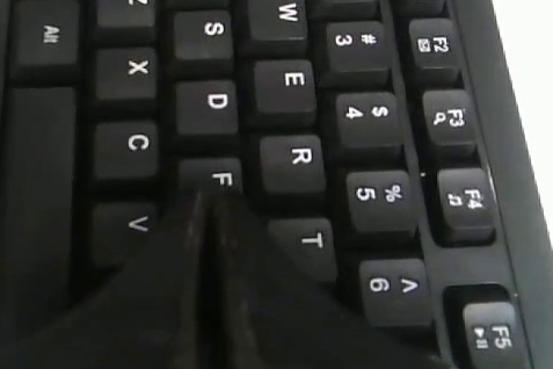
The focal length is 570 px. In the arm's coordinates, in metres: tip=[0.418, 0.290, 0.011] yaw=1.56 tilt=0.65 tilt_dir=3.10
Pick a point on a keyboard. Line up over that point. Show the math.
Keyboard: pixel (260, 22)
Spot straight below the gripper: (206, 261)
Offset right in the picture ≈ 0.012 m
Offset up in the picture ≈ 0.057 m
Picture right, in the arm's axes = (cos(yaw), sin(yaw)) = (cos(1.56), sin(1.56)) = (0.011, 1.000)
Picture up, in the arm's axes = (-sin(yaw), cos(yaw)) = (-1.000, 0.011)
Move = offset right × picture right + offset up × picture up = 0.012 × (0.011, 1.000) + 0.057 × (-1.000, 0.011) = (-0.057, 0.013) m
Target = tip + move = (0.418, 0.290) + (-0.057, 0.013) = (0.361, 0.303) m
Distance to move = √((-0.057)² + 0.013²) = 0.058 m
Lined up to begin with (within 0.02 m)? 0.058 ≥ 0.02, so no
